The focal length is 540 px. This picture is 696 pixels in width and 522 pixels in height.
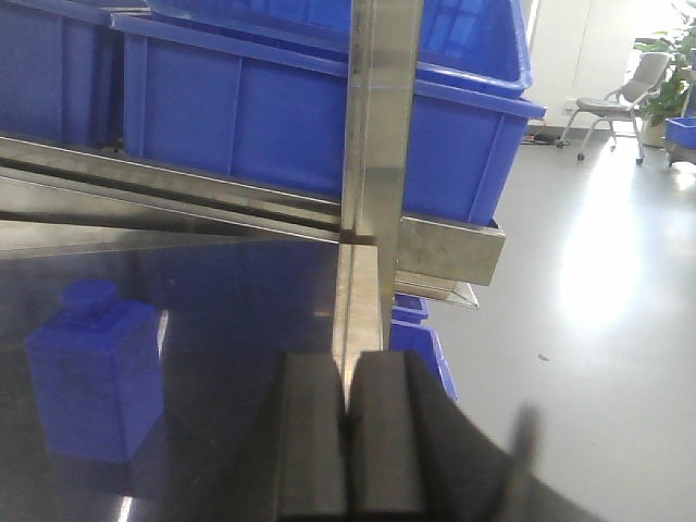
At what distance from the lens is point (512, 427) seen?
1385 mm

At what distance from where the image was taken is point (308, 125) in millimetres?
599

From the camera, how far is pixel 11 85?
0.606 m

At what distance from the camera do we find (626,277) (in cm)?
226.9

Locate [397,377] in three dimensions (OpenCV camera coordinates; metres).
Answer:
(0.009, 0.026, 0.103)

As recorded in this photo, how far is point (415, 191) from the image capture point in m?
0.623

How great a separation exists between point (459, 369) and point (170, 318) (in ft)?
4.317

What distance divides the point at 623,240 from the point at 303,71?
2498mm

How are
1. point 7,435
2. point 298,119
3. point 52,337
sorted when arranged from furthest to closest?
point 298,119
point 7,435
point 52,337

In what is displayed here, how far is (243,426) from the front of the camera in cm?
30.9

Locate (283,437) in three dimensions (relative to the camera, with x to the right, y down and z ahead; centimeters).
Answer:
(-1.1, 3.1, 8.6)

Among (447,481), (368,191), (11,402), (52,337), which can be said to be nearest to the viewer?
(447,481)

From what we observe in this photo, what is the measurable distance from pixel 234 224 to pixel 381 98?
0.675 ft

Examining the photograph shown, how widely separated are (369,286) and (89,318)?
26.2 centimetres

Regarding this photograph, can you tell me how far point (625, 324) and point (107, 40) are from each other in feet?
6.152

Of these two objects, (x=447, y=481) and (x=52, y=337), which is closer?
(x=447, y=481)

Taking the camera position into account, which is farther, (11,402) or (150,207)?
(150,207)

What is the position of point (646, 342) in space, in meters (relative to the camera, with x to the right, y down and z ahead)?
(0.987, 0.330, 1.819)

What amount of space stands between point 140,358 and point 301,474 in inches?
8.87

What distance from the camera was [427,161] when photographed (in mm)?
609

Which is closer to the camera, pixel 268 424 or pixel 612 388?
pixel 268 424

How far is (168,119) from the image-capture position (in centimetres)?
60.1

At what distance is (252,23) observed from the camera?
0.825m
